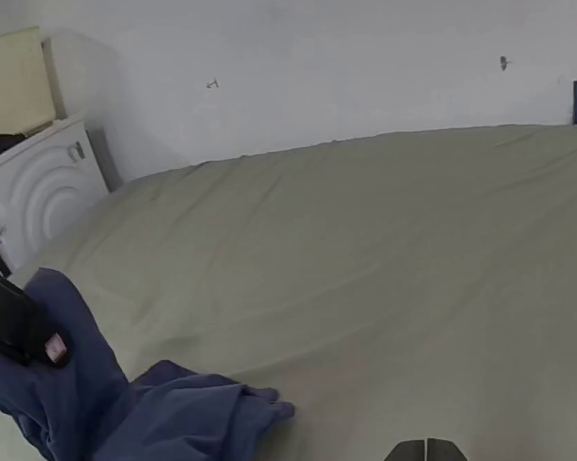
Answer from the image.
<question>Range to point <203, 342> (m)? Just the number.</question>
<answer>0.483</answer>
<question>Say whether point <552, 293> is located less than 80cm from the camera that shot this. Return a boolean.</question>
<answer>true</answer>
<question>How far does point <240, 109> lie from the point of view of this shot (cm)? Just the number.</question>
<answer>139.0</answer>
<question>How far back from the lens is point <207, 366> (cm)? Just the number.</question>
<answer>44.0</answer>
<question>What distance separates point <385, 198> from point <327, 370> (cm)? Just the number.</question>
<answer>40.0</answer>
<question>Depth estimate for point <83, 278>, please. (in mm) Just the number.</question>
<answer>813</answer>
